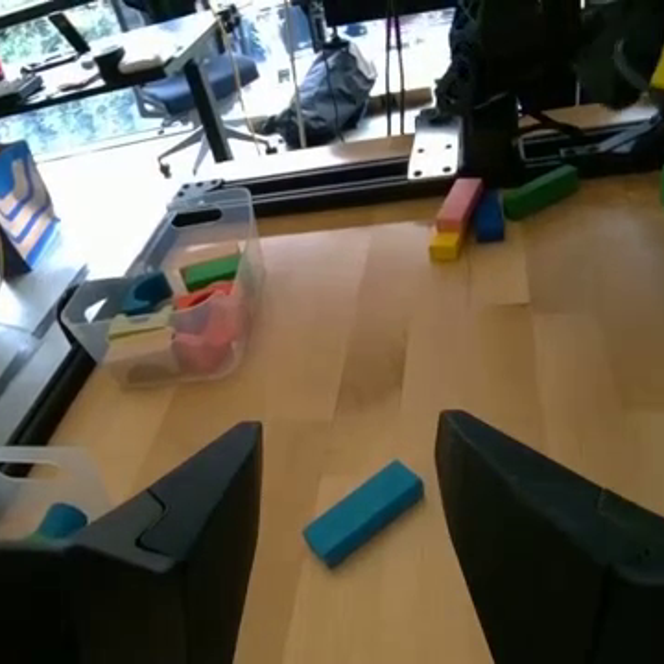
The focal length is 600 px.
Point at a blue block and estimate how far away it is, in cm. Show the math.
Location: (388, 495)
Endpoints: (313, 552), (412, 474)
Size in pixels = sqrt((412 - 313)^2 + (552 - 474)^2) = 126 px
Actual size: about 7.5 cm
Distance from the camera = focal length * actual size / size in pixels = 600 * 7.5 / 126 = 35.7 cm
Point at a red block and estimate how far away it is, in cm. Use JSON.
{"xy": [462, 200], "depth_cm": 55.9}
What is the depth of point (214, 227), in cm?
69.9
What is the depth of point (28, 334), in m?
2.358
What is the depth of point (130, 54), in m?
1.970
